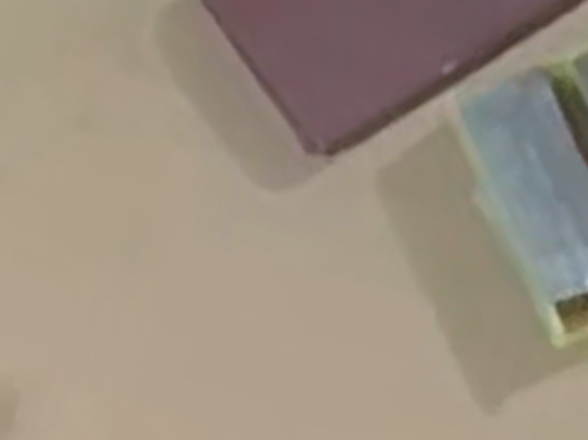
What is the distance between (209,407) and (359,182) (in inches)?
2.43

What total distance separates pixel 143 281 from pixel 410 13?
0.288 ft

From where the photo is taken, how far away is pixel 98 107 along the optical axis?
399 mm

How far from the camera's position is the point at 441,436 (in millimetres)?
369

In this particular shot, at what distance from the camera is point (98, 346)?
0.381 m

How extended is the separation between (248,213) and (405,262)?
38mm

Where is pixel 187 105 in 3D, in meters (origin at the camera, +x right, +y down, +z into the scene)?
(-0.025, -0.027, 0.396)

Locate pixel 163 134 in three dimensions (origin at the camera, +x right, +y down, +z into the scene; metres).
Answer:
(-0.031, -0.020, 0.395)

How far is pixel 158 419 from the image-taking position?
375 mm

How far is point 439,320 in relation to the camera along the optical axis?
0.375 meters

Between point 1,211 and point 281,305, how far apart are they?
0.071 meters

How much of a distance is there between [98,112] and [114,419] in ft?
0.244

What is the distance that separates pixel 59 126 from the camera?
0.399 meters

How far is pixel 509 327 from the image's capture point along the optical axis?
0.372 metres

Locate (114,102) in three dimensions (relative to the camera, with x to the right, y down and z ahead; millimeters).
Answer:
(-43, -28, 399)

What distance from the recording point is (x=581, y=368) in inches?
14.51

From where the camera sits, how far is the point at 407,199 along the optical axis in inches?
15.05
